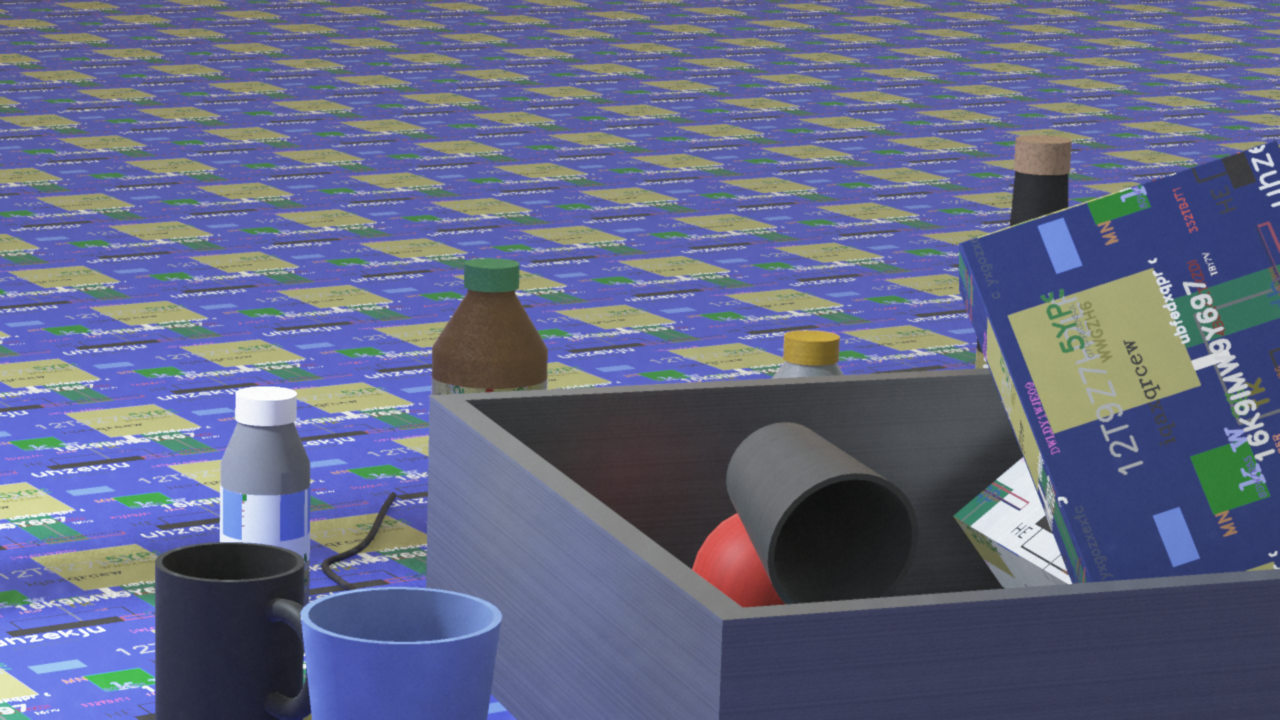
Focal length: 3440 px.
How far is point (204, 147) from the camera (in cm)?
323.3
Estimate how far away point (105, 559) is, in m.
1.827
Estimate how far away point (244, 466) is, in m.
1.696
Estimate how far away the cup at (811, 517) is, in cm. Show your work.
Actual size: about 6.6 cm
Endpoints: (753, 546), (888, 481)
Size in the image = sqrt((888 - 753)^2 + (546 - 481)^2) = 150 px
Depth = focal length * actual size / size in the image = 3440 * 6.6 / 150 = 151.4 cm
